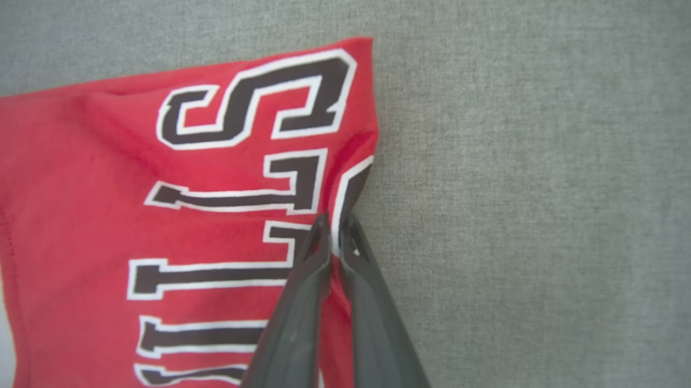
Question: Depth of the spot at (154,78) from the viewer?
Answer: 4.2 inches

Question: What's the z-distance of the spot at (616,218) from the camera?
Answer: 3.3 inches

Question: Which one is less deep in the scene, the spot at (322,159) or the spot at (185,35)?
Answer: the spot at (322,159)

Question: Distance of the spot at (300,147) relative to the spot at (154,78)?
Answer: 3.0 inches

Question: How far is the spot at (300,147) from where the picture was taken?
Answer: 3.3 inches

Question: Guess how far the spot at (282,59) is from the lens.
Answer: 3.1 inches

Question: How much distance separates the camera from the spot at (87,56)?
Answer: 4.8 inches

